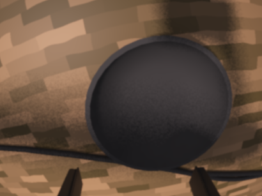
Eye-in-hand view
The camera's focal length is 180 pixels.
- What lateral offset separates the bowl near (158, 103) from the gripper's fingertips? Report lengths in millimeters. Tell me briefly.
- For the bowl: 16 millimeters to the right.
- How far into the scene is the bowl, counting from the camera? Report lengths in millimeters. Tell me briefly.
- 123 millimeters or so.
